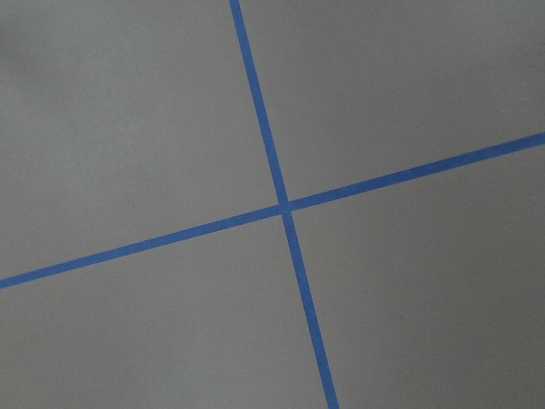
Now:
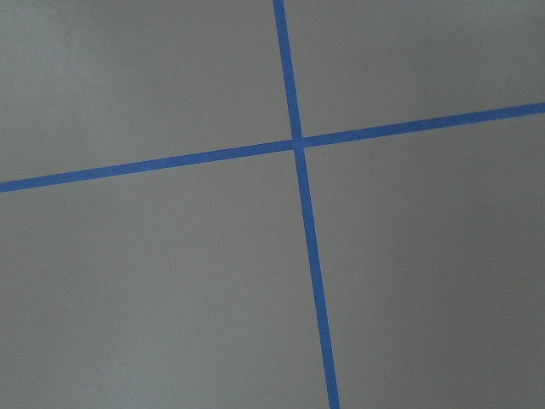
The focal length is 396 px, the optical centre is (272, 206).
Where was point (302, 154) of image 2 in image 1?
[290, 218]
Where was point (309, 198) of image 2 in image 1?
[302, 261]
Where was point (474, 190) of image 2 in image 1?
[475, 236]
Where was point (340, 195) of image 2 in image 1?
[332, 255]
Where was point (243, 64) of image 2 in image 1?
[225, 138]
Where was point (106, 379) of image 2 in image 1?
out of view
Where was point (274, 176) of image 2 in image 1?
[265, 243]
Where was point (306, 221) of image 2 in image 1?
[301, 286]
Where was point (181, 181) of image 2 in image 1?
[178, 256]
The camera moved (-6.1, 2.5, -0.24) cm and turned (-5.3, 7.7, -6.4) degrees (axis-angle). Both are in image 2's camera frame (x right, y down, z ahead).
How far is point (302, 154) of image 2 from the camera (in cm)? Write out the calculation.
Same point in image 1: (290, 218)
Lens distortion: small
Corrected for the turn = (290, 218) rotated by (5.3, -7.7, 6.4) degrees = (237, 180)
Disparity in x = 237 - 302 = -65 px
Pixels from centre = 237 - 272 = -35 px
Depth = (focal length * move right - pixels from centre * move ahead) / disparity = (396 * (-6.1) - (-35) * (-0.24)) / (-65) = (-2415.6 - 8.4) / (-65) = -2424 / (-65) = 37.3 cm
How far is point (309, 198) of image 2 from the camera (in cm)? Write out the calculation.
Same point in image 1: (302, 261)
Lens distortion: small
Corrected for the turn = (302, 261) rotated by (5.3, -7.7, 6.4) degrees = (245, 224)
Disparity in x = 245 - 309 = -64 px
Pixels from centre = 245 - 272 = -27 px
Depth = (focal length * move right - pixels from centre * move ahead) / disparity = (396 * (-6.1) - (-27) * (-0.24)) / (-64) = (-2415.6 - 6.48) / (-64) = -2422.08 / (-64) = 37.8 cm
